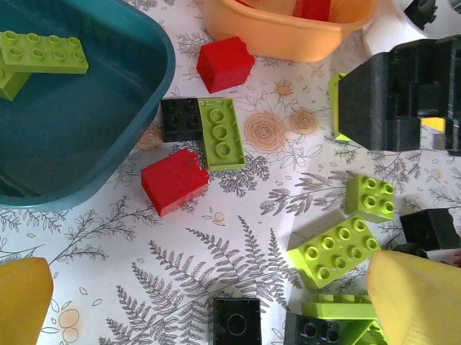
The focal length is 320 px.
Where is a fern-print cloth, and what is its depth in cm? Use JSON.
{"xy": [137, 276], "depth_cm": 22.6}
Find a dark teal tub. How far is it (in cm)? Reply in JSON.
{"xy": [42, 150], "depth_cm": 24.7}
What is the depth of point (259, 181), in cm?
27.1
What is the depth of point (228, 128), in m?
0.276
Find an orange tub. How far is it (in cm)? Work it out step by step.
Location: (273, 33)
Edge pixels: (203, 10), (375, 10)
Span in the image = 375 - 203 = 172 px
Physical span ≈ 15.4 cm
Distance from the camera = focal length * physical span / span in the image = 320 * 15.4 / 172 = 28.7 cm
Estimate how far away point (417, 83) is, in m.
0.175
